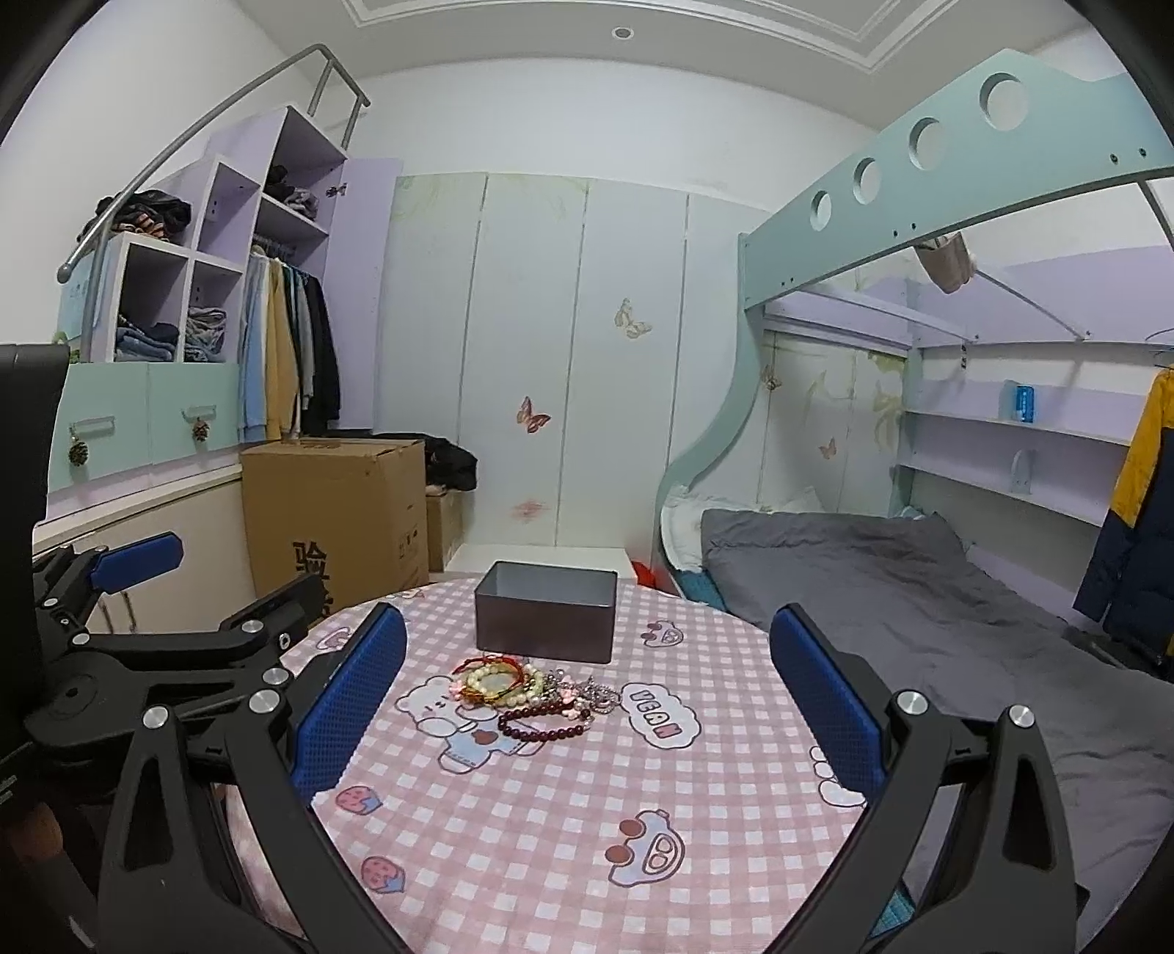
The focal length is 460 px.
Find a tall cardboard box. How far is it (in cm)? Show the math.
Position in the image: (446, 508)
Endpoints: (445, 492), (445, 569)
Apparent size = 569 - 492 = 77 px
True size ~ 24.8 cm
Distance = focal length * true size / apparent size = 460 * 24.8 / 77 = 148.2 cm
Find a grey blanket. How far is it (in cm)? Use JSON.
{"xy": [894, 591], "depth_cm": 100.9}
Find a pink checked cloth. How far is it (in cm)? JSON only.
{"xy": [682, 826], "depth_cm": 22.7}
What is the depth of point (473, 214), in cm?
148.2
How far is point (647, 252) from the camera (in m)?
1.544
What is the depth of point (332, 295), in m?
1.407
